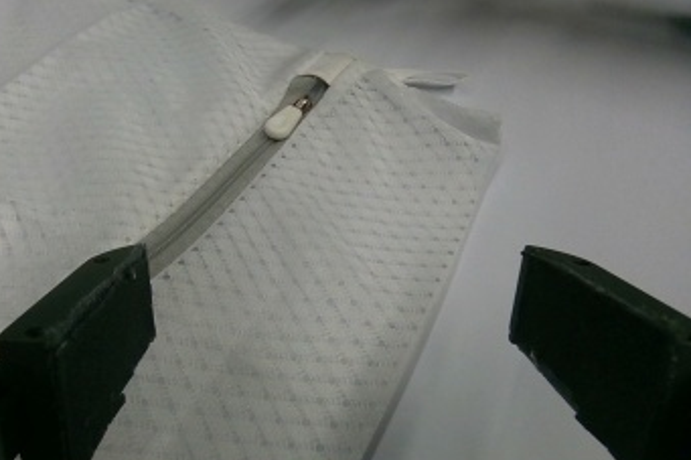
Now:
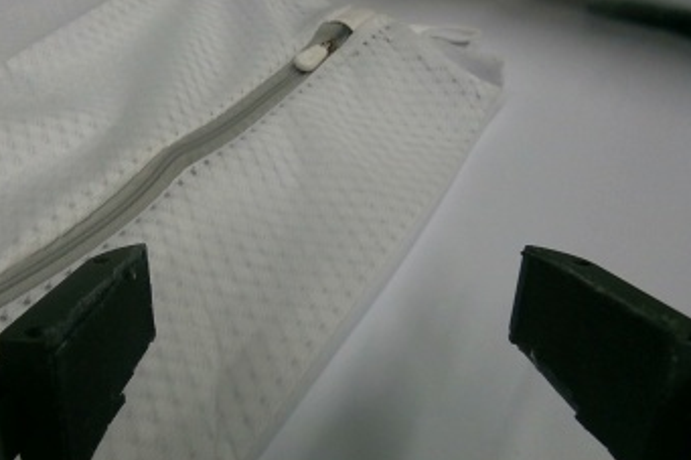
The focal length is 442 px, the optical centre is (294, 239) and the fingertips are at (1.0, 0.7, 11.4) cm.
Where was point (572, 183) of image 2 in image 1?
[578, 224]
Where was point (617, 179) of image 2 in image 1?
[621, 213]
